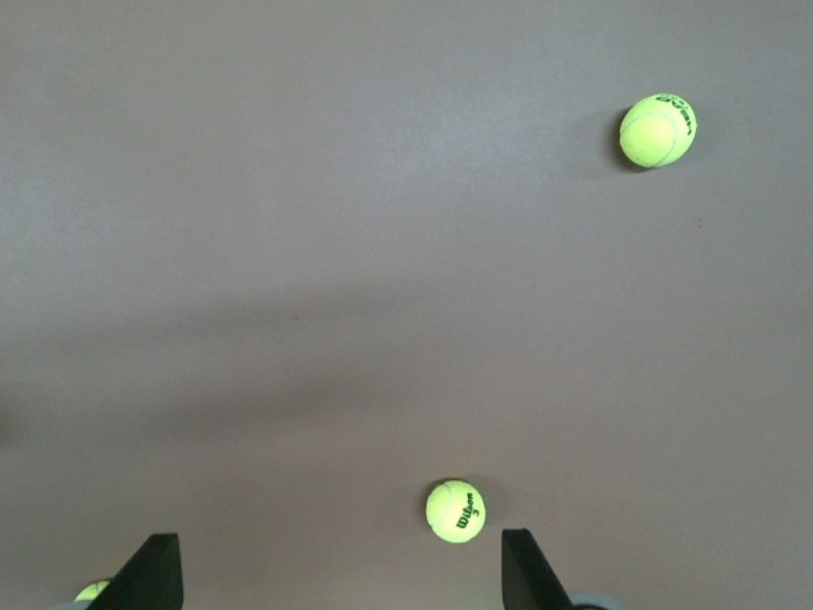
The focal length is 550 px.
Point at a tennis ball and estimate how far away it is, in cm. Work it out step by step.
Location: (658, 130)
Opposite edges: (633, 106), (682, 154)
Apparent size = sqrt((682 - 633)^2 + (154 - 106)^2) = 69 px
Physical size ≈ 6.5 cm
Depth = focal length * physical size / apparent size = 550 * 6.5 / 69 = 51.8 cm
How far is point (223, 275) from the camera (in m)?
0.599
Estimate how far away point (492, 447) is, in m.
0.637
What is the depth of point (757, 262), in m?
0.575
